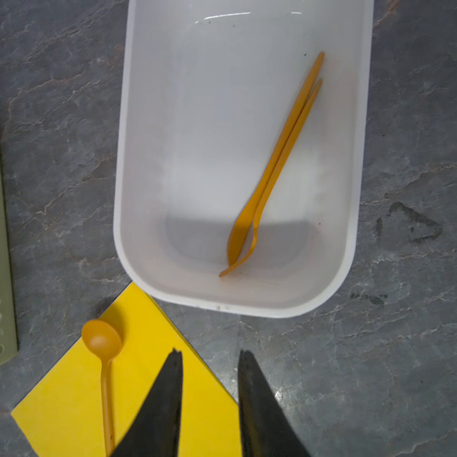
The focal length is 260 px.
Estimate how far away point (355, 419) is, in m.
0.218
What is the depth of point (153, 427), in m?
0.061
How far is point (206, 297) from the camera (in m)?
0.181
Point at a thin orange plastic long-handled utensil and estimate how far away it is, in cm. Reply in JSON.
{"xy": [239, 232], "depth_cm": 23.1}
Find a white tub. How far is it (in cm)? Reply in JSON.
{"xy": [216, 62], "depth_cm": 23.7}
